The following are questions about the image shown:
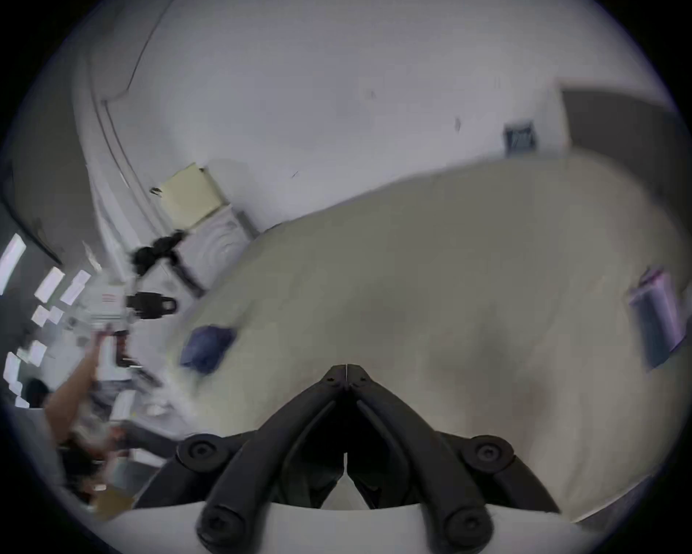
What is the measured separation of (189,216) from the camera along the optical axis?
122.7 centimetres

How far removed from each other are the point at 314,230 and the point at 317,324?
24.65 inches

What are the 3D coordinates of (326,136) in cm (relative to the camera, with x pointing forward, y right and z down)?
(95.3, -10.9, -75.4)

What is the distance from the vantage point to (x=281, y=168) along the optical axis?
3.740ft

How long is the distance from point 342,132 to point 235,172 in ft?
2.71

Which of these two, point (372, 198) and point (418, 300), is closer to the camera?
point (418, 300)

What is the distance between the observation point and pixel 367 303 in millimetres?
431

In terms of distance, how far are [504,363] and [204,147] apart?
1924mm

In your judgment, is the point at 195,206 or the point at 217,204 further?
the point at 217,204

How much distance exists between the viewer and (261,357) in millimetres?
422

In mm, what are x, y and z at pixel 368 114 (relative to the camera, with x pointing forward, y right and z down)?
(822, 109, -802)

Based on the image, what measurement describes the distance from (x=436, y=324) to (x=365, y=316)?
0.14 meters

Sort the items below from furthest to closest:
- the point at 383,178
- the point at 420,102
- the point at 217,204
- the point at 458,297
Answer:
the point at 217,204, the point at 383,178, the point at 420,102, the point at 458,297

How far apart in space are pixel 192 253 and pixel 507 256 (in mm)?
1563

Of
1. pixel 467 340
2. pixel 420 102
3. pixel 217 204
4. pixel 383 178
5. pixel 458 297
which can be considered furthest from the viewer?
pixel 217 204

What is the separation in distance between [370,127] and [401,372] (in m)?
1.07

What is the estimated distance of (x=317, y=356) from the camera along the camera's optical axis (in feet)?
1.21

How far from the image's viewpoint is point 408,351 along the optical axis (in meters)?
0.31

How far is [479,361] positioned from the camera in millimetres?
244

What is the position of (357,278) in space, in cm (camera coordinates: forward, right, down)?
(51.5, 2.9, 0.5)

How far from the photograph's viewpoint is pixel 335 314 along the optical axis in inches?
17.49

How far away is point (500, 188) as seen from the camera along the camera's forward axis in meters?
0.58

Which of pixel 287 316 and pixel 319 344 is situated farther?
pixel 287 316
